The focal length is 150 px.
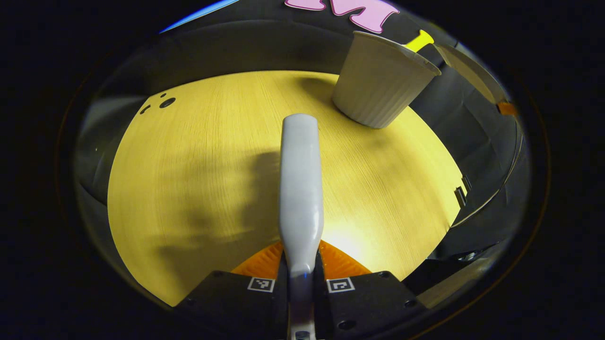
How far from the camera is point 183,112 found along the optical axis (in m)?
0.243

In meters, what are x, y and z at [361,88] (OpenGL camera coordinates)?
(0.126, 0.204, -0.257)

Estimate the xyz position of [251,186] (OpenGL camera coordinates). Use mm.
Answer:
(-74, -23, -213)

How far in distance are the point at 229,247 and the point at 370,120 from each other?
403mm

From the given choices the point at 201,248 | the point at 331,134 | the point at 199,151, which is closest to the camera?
the point at 201,248

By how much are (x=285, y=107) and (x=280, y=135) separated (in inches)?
3.70

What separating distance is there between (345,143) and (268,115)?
171 mm

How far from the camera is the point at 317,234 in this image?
10.0cm

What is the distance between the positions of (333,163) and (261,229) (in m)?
0.173

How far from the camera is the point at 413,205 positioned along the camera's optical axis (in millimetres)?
264

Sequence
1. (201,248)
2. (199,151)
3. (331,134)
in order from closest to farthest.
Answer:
1. (201,248)
2. (199,151)
3. (331,134)

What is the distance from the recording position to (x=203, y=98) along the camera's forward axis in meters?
0.272

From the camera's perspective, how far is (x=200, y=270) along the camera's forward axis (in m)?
0.133

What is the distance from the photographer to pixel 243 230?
0.181 metres

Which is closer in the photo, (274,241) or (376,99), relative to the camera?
(274,241)

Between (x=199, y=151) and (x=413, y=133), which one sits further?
(x=413, y=133)

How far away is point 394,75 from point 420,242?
1.297 feet

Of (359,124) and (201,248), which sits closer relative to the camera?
(201,248)

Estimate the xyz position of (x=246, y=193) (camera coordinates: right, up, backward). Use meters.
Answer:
(-0.081, -0.034, -0.207)

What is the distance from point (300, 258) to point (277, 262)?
0.021 m

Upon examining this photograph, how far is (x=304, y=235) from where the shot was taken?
0.318 feet

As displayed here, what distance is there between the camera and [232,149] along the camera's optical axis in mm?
233

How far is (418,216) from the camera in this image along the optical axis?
0.827 ft
